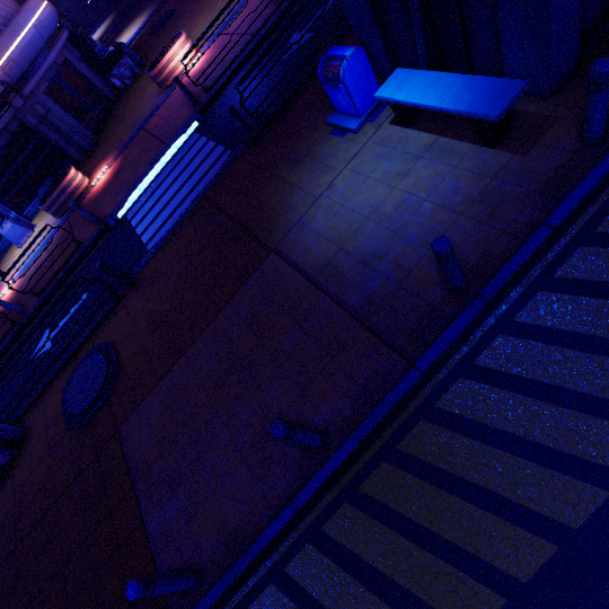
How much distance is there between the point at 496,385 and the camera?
4.39 metres

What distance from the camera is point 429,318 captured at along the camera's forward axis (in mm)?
5013

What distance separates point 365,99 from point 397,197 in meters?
2.61

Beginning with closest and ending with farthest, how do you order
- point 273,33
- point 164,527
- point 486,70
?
1. point 164,527
2. point 486,70
3. point 273,33

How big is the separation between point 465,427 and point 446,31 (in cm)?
618

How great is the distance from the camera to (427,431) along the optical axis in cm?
456

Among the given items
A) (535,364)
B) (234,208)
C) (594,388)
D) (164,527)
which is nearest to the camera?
(594,388)

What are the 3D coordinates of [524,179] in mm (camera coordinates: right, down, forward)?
(3115, -1753, 5192)

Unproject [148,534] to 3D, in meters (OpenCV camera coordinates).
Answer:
(-2.61, 3.84, 5.88)

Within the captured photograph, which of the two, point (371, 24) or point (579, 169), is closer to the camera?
point (579, 169)

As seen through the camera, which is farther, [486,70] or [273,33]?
[273,33]

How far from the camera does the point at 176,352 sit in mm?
7593

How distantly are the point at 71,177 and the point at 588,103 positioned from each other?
56.8 ft

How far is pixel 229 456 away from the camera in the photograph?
18.8ft

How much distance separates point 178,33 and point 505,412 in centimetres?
1866

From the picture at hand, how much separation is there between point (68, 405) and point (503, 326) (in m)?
9.55

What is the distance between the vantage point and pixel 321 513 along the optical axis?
188 inches

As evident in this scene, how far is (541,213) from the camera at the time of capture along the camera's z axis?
4.85 metres

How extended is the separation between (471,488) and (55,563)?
25.4 feet

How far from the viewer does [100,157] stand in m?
16.7

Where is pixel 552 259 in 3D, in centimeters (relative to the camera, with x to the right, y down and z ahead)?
(319, -57, 471)

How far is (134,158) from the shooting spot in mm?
14191

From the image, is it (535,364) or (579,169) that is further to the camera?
(579,169)
